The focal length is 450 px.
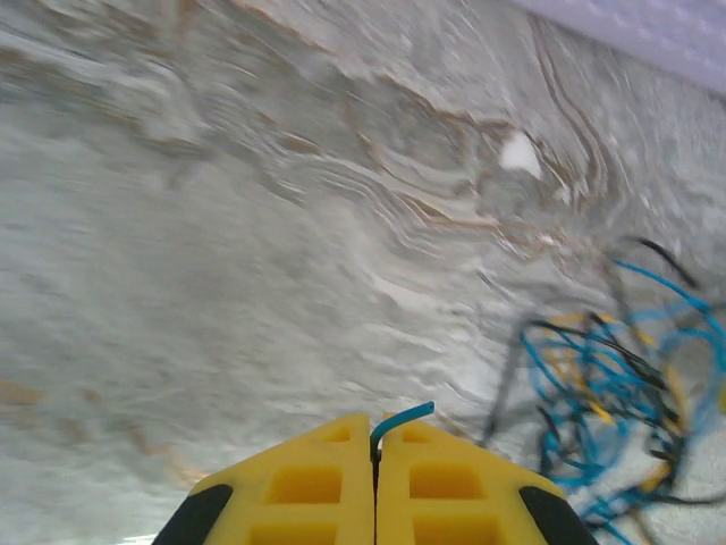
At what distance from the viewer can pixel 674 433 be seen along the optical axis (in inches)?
8.35

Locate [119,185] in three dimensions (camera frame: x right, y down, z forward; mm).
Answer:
(-71, -25, 127)

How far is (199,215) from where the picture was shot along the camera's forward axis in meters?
0.135

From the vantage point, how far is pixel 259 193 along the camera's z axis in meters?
0.142

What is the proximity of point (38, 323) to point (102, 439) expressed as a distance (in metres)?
0.036

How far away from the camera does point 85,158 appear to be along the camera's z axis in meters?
0.124

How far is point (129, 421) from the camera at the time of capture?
124 millimetres

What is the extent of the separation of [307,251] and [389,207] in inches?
1.35

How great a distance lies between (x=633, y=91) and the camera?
21.4 cm

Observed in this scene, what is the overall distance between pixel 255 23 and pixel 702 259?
238mm

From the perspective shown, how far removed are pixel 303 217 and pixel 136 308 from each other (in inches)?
2.24

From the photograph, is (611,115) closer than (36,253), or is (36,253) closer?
(36,253)

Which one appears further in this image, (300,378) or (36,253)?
(300,378)

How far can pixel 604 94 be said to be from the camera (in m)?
0.206

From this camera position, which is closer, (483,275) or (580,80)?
(483,275)

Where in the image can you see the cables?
(613, 397)

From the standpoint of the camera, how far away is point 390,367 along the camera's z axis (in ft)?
0.513

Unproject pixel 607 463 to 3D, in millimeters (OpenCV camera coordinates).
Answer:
(105, 84, 194)
